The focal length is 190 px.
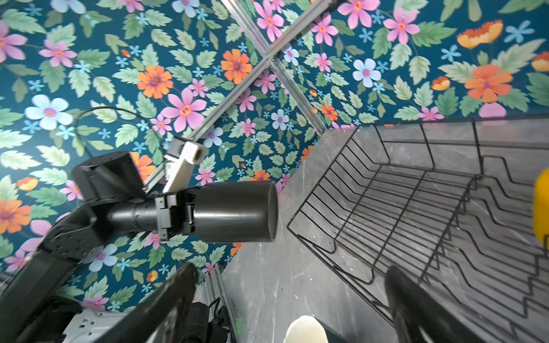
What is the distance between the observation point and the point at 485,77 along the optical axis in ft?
1.30

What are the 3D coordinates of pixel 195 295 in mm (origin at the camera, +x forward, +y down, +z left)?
(740, 473, 356)

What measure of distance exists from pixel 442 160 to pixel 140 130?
873 millimetres

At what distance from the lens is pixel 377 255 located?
40.0 cm

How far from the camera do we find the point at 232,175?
798 mm

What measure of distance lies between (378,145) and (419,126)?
0.381 ft

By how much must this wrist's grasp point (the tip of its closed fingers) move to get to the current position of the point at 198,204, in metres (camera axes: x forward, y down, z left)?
(0.152, -0.003, 0.113)

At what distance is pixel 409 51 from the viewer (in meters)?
0.46

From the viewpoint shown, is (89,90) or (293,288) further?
(89,90)

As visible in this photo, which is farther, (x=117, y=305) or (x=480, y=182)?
(x=117, y=305)

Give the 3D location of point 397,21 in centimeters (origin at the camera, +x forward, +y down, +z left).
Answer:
(42.8, -30.1, -24.4)

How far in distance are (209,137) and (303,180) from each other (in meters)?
0.40

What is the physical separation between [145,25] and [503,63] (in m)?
0.94

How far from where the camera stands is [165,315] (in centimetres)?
7.4

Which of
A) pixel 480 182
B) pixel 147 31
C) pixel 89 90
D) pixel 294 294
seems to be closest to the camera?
pixel 480 182

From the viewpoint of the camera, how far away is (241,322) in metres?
0.52

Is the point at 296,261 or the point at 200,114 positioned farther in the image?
the point at 200,114

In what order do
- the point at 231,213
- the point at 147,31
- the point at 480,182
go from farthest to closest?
the point at 147,31 > the point at 480,182 > the point at 231,213

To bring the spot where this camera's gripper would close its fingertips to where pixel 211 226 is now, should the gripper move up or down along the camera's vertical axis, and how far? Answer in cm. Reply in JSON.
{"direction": "down", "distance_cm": 2.3}

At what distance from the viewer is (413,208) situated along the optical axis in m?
0.41

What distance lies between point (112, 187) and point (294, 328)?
0.34 meters

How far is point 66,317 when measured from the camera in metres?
0.37

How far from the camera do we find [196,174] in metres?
0.73

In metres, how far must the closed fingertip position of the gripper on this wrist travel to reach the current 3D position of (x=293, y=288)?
0.46

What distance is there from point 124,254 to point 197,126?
478 millimetres

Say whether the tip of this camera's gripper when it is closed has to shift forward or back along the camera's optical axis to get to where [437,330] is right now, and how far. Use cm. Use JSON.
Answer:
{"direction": "back", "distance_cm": 3.4}

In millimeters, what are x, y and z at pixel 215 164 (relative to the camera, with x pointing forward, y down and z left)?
(762, -5, 286)
